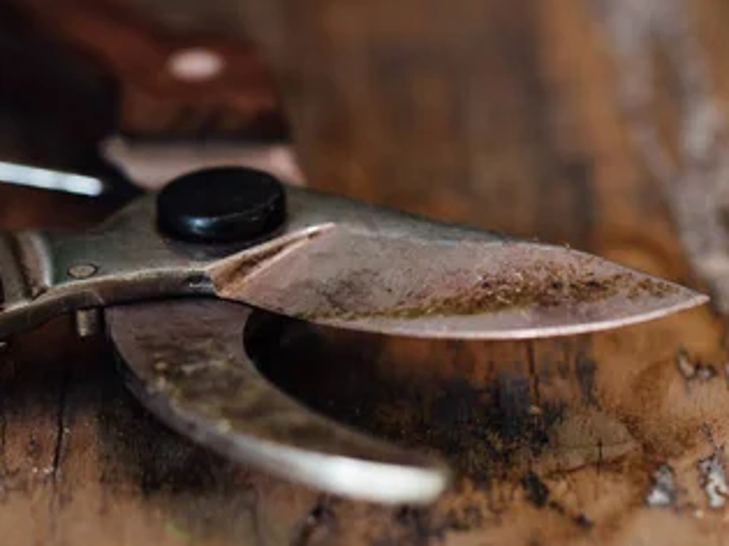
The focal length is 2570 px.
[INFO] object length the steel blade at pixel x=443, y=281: 5.6 cm
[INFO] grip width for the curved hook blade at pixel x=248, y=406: 1.5 cm
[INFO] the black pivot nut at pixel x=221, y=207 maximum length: 1.5 cm
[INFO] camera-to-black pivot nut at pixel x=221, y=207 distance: 30.0 cm
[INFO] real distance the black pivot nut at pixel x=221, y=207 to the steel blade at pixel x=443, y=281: 2.8 cm
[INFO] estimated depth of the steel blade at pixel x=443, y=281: 29.3 cm
